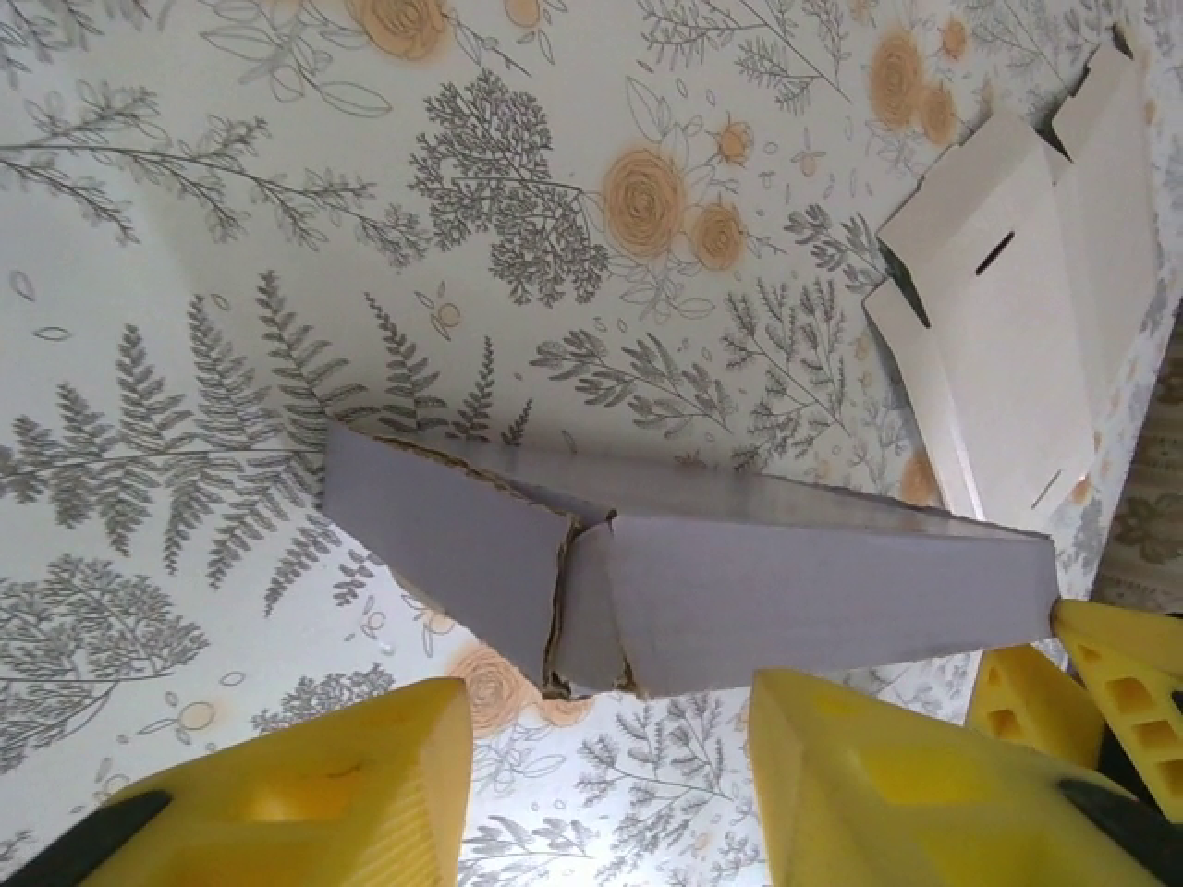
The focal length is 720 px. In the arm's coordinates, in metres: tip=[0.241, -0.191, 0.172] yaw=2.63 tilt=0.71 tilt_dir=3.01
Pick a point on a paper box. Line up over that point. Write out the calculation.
Paper box: at (642, 577)
Spot straight below the gripper: (282, 480)
Error right in the image ≈ 0.021 m
Error up in the image ≈ 0.007 m, ignoring height (the point only appears below the landing spot because of the viewpoint)
Image right, in the arm's axes = (cos(yaw), sin(yaw)) = (cos(2.63), sin(2.63)) = (-0.872, 0.490)
Image up, in the arm's axes = (-sin(yaw), cos(yaw)) = (-0.490, -0.872)
Move = error right × image right + error up × image up = 0.021 × (-0.872, 0.490) + 0.007 × (-0.490, -0.872) = (-0.022, 0.004) m
Goal = tip + move = (0.241, -0.191) + (-0.022, 0.004) = (0.219, -0.187) m
Distance to move = √((-0.022)² + 0.004²) = 0.022 m
Lined up to begin with (within 0.02 m)? 0.022 ≥ 0.02, so no
